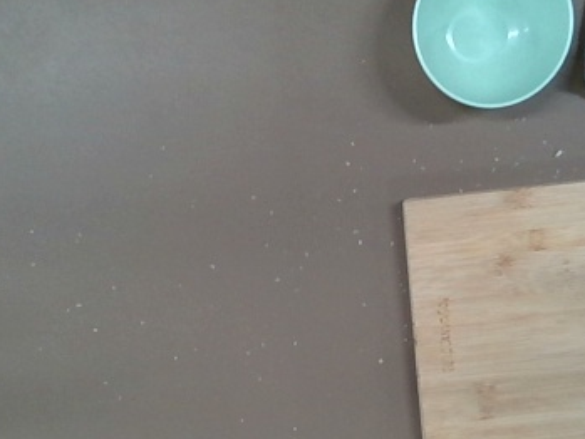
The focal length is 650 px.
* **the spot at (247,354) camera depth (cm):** 58.6
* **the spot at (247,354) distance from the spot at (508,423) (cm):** 24.4
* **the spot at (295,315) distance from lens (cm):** 57.8
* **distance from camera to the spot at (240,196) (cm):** 56.7
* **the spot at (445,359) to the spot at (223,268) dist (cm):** 21.0
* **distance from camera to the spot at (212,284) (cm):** 57.9
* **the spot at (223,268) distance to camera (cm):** 57.6
